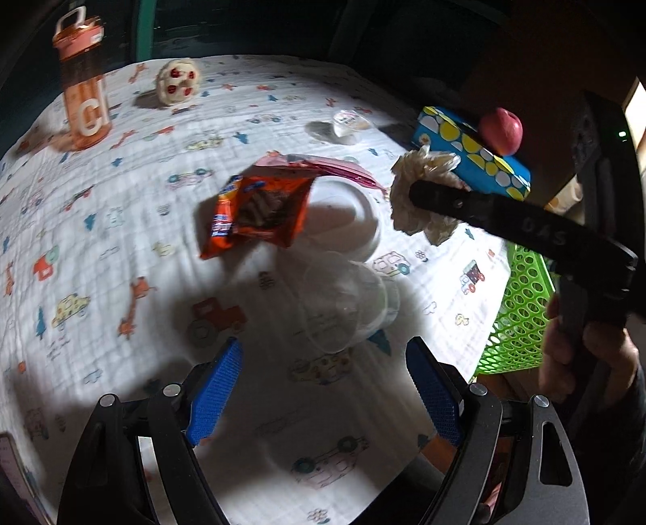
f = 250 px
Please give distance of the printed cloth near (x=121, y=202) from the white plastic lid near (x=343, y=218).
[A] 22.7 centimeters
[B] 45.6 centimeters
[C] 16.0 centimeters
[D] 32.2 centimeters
[A]
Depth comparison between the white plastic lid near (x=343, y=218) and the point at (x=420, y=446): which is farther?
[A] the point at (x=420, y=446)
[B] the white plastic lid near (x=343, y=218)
[B]
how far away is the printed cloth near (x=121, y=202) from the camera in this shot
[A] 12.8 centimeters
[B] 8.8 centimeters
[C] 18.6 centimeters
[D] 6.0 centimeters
[C]
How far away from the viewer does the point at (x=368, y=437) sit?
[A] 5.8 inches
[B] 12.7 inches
[A]
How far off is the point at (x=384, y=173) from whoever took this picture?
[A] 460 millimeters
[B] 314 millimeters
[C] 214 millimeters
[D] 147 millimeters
[B]
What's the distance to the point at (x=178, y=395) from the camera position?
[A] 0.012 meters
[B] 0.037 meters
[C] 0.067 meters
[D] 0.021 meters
[C]
